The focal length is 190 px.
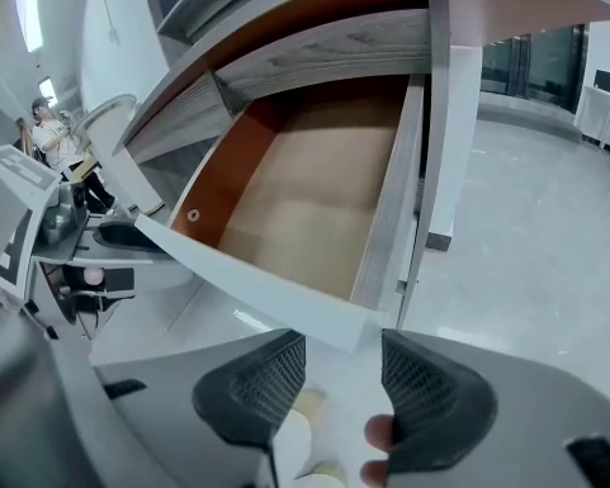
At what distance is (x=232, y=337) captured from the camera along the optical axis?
722 millimetres

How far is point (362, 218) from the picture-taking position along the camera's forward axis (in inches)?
5.45

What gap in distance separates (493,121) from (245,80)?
9.104ft

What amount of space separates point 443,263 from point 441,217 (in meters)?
0.189

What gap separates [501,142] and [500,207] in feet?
3.497

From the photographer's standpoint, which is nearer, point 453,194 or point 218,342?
point 453,194

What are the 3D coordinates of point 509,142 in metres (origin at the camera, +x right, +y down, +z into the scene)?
(1.774, -0.924, 0.996)

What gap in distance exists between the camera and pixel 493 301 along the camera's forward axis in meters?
0.462

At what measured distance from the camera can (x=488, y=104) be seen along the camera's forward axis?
1434mm

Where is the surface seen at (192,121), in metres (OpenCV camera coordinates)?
(-0.161, -0.164, 0.226)

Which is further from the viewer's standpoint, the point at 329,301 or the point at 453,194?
the point at 453,194

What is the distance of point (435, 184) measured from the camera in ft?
0.426

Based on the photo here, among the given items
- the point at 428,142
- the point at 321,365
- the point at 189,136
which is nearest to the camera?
the point at 428,142

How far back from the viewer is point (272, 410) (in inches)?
3.01

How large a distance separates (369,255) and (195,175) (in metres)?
0.176

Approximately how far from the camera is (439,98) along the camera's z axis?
0.083 m

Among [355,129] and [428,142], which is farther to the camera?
[355,129]

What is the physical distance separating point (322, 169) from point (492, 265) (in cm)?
81.0

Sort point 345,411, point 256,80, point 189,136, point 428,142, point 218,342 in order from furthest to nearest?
point 218,342 > point 345,411 > point 189,136 > point 256,80 > point 428,142

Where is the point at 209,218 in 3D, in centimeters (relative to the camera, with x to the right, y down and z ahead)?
(-9.7, -2.5, 19.1)

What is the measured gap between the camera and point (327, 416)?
1.482ft

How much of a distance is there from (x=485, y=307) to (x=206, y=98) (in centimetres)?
86.9

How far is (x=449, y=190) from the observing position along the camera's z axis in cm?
49.6
